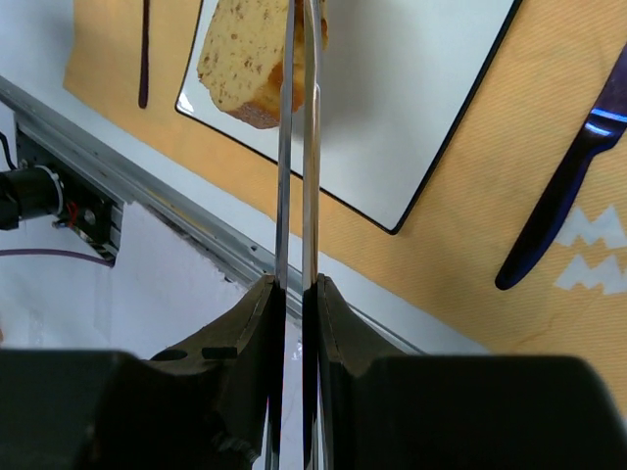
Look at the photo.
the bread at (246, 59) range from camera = 20 centimeters
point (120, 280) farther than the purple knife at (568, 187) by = 29 centimeters
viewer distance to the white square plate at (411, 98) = 23 centimeters
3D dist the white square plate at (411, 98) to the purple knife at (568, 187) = 10 centimeters
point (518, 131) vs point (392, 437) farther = Point (518, 131)
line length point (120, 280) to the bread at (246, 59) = 40 centimeters
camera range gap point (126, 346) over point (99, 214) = 8 centimeters
